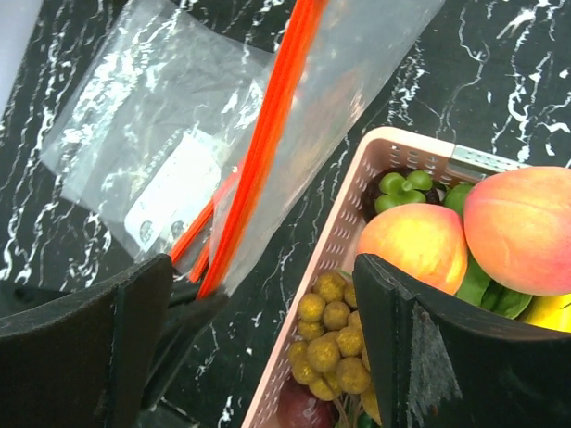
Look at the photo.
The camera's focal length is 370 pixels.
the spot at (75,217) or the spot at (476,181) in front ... the spot at (476,181)
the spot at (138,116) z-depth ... 46 cm
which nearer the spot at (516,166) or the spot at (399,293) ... the spot at (399,293)
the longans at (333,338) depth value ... 24 cm
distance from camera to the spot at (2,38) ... 54 cm
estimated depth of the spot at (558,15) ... 32 cm
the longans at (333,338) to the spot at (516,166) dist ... 17 cm
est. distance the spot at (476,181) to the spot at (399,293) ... 22 cm
